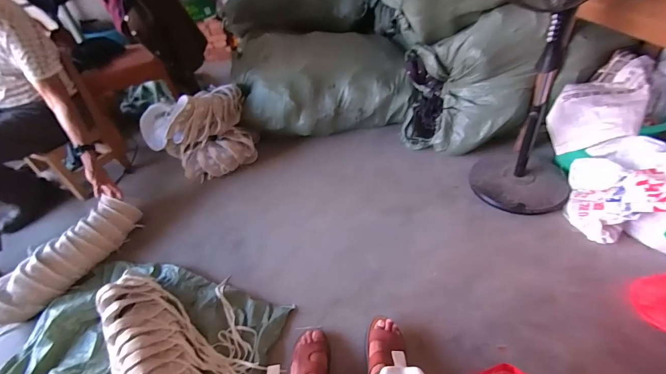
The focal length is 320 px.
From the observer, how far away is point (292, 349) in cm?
93.7

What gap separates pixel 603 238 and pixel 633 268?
0.234m

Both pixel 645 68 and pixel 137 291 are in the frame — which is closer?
pixel 137 291

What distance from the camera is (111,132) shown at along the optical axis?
155.1 centimetres

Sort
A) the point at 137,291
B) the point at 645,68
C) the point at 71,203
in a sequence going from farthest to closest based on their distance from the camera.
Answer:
the point at 71,203 → the point at 645,68 → the point at 137,291

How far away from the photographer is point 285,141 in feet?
5.860

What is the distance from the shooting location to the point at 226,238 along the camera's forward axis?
1308 millimetres

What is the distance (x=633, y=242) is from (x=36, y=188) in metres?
2.507

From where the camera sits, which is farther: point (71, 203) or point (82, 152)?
point (71, 203)

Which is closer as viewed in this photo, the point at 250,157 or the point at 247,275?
the point at 247,275

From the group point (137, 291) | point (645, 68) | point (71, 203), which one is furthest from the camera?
point (71, 203)

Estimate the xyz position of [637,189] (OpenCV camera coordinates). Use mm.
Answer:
(945, 7, 975)

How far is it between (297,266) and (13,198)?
123.8cm

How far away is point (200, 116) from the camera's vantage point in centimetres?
140.5

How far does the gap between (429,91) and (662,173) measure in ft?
3.067

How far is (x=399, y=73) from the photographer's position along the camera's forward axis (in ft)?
5.428

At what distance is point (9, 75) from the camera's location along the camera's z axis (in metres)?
1.141

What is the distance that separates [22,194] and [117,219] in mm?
545

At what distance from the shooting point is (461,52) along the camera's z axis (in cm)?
132.4

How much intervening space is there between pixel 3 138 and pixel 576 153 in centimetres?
217.3

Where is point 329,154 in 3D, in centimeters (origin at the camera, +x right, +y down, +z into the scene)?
(-1.5, -17.4, 171.3)

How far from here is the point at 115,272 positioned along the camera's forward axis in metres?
1.170

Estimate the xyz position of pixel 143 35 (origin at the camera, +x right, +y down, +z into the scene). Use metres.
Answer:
(-0.826, -0.665, 1.436)
